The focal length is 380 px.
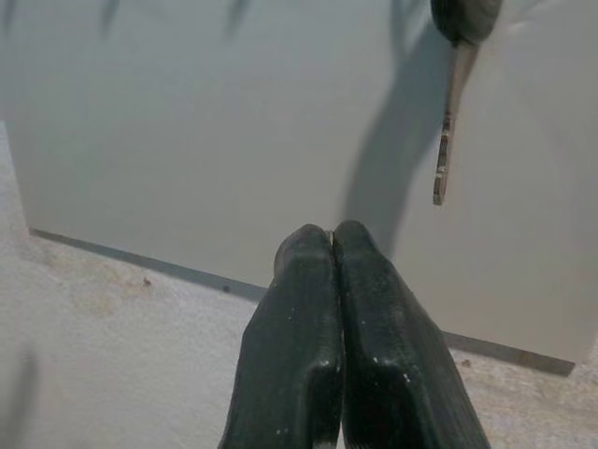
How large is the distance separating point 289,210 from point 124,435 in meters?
0.226

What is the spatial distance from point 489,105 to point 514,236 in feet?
0.138

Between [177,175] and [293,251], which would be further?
[177,175]

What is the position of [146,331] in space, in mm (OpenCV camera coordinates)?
(-87, 65, 220)

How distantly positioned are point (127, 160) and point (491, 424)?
0.193m

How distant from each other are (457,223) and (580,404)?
0.079m

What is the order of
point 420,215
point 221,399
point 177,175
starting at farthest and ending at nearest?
point 221,399 > point 177,175 > point 420,215

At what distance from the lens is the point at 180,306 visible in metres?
0.201

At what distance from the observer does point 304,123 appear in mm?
139

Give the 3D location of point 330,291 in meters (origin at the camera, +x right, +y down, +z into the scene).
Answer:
(0.006, 0.013, 0.070)

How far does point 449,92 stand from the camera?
116 millimetres

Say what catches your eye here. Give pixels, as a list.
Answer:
- key (448,139)

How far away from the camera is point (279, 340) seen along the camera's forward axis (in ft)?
0.198

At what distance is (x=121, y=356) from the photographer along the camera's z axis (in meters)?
0.238

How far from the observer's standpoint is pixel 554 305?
12.5 cm

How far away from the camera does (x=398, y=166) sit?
5.12 inches

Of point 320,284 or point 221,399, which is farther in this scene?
point 221,399

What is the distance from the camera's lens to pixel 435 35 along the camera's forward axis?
0.113 meters
